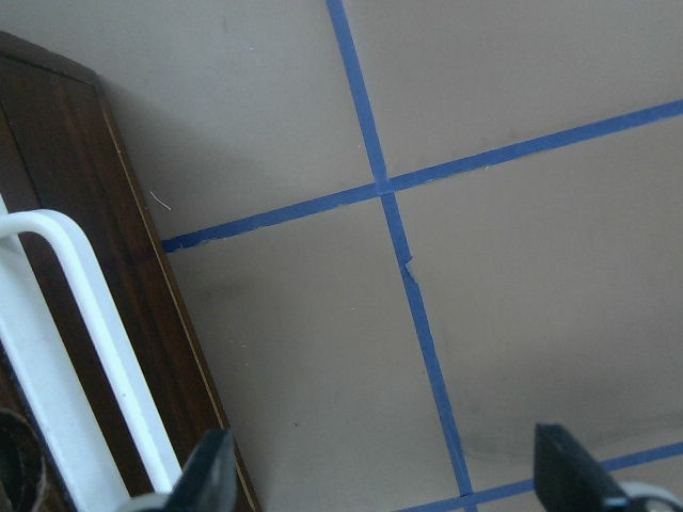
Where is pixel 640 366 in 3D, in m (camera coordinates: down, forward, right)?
(0.082, 0.355, 0.211)

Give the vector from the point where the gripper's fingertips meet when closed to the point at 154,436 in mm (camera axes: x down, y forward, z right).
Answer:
(13, 37, -88)

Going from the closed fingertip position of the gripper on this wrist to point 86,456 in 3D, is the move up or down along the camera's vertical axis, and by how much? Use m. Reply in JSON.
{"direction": "down", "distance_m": 0.023}

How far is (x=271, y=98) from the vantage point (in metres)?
0.330

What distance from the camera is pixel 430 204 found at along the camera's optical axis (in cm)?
33.9

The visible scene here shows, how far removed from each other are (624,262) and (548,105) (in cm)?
12.2

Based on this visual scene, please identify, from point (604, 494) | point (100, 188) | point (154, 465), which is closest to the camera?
point (604, 494)

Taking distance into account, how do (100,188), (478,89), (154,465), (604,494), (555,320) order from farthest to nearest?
(555,320)
(478,89)
(100,188)
(154,465)
(604,494)

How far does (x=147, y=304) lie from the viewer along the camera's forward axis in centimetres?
29.9

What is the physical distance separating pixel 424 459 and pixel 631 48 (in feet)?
1.047

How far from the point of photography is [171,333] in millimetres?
319

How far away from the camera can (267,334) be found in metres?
0.356

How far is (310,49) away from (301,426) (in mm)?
266

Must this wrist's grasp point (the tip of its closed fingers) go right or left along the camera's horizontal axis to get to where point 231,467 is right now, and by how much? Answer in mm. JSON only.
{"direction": "left", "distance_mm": 44}

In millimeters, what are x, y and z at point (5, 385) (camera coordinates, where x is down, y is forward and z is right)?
(48, 177, -124)

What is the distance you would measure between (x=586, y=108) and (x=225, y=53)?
0.242 metres

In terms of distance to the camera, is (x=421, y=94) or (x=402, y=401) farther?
(x=402, y=401)

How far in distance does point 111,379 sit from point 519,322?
0.877 ft

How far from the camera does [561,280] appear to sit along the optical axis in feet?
1.135

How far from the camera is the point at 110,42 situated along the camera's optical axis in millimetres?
326

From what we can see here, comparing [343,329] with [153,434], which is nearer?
[153,434]

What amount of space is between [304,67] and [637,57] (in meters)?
0.218

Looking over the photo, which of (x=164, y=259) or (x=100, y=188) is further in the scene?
(x=164, y=259)

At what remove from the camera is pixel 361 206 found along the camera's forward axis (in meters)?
0.340

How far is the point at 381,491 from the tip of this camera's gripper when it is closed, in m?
0.247

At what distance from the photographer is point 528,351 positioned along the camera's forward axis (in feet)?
1.164

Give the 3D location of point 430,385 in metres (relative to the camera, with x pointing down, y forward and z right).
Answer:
(0.097, 0.360, 0.060)
